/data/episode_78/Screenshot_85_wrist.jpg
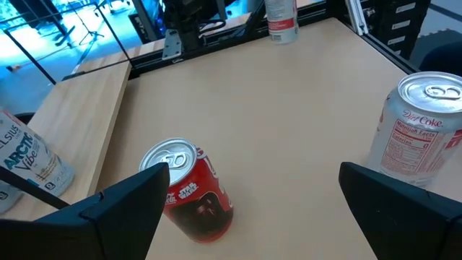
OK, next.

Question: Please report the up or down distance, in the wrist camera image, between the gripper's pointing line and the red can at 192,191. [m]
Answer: 0.063 meters down

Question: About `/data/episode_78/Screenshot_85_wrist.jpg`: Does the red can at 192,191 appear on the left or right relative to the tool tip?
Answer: left

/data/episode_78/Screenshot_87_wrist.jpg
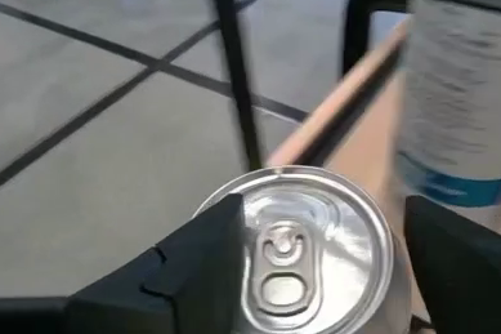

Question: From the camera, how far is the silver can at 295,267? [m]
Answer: 0.099 meters

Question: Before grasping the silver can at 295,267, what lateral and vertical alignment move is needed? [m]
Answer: 0.008 meters to the left, 0.007 meters down

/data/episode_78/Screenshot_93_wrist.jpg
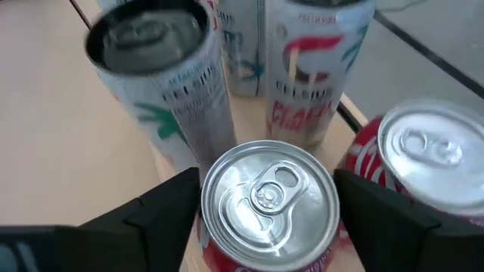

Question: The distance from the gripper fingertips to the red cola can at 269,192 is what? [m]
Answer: 0.015 meters

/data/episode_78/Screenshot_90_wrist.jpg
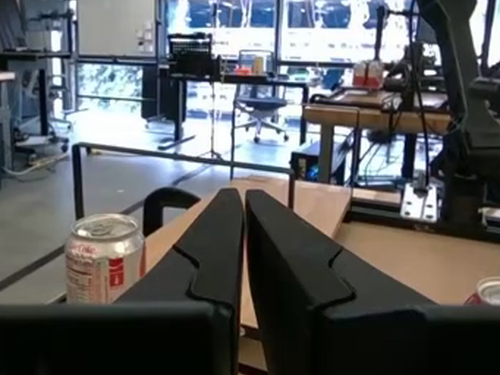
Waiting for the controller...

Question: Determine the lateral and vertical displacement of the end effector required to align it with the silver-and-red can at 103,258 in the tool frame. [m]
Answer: 0.084 meters to the left, 0.166 meters down

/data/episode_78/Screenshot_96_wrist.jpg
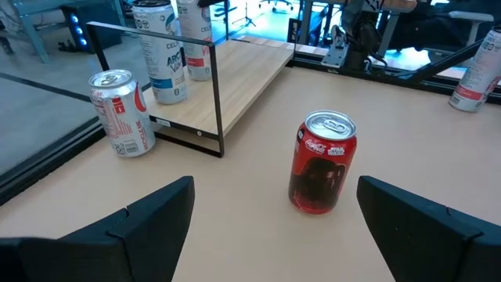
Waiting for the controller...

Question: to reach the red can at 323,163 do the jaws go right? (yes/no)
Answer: yes

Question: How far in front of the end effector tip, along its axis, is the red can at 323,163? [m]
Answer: 0.153 meters

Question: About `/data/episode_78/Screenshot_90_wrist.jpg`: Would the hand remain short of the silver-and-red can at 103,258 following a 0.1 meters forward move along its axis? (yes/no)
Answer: yes

